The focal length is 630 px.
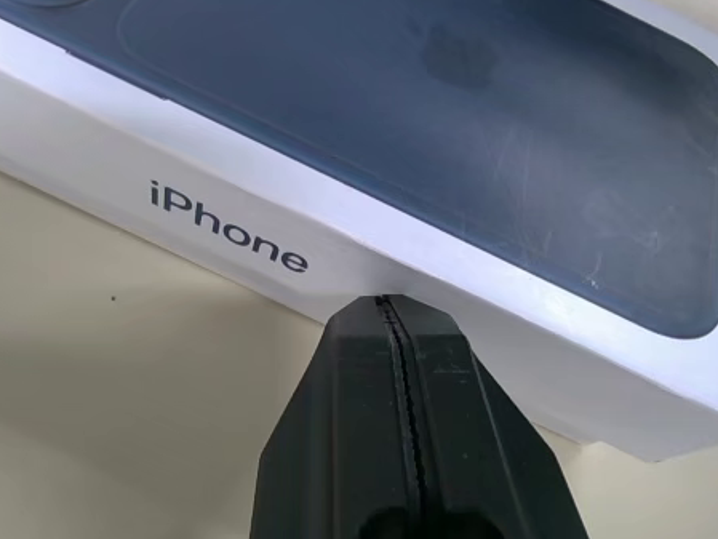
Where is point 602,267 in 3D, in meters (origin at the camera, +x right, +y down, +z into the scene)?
(0.036, 0.000, 0.096)

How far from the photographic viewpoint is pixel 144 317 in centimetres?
11.0

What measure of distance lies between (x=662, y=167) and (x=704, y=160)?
10 millimetres

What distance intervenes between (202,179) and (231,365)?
39 millimetres

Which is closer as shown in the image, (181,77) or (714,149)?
(181,77)

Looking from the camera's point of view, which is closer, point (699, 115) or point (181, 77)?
point (181, 77)

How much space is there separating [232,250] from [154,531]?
0.044 meters

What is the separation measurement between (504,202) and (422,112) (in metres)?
0.019

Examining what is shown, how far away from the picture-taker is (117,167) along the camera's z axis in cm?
9.0

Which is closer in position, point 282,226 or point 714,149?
point 282,226

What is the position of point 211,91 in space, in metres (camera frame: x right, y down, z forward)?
(-0.021, -0.026, 0.089)

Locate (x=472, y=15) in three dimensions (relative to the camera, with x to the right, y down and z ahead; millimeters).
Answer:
(21, -47, 116)

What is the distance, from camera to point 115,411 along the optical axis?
0.329ft

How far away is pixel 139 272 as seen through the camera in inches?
4.44

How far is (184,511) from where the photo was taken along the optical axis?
0.096 meters

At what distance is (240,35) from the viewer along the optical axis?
0.096m

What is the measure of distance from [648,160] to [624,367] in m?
0.041

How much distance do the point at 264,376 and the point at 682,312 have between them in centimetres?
6.8

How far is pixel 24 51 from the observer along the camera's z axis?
3.32 inches

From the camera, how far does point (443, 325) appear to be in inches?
3.38

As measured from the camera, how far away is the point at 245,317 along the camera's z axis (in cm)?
11.6
